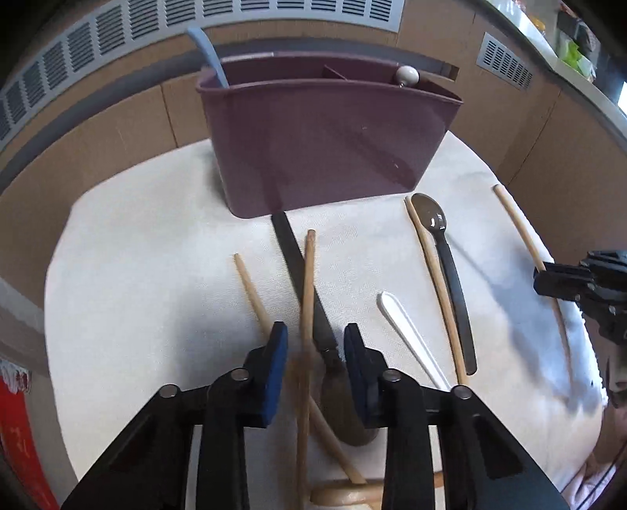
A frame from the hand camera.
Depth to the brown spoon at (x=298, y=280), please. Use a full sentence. The distance from the camera to the brown spoon at (x=298, y=280) is 15.4 centimetres.
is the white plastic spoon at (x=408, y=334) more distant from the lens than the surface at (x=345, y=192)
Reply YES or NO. NO.
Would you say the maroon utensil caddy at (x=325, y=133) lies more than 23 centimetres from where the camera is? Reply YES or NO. NO.
